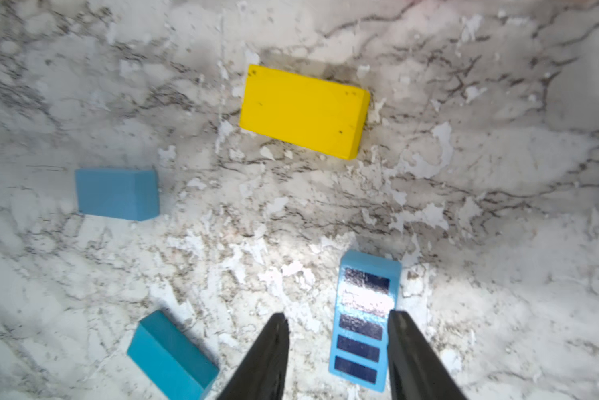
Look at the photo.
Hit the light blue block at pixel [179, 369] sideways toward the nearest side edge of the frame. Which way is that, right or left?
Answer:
Left
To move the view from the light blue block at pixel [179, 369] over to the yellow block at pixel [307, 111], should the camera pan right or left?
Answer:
Right
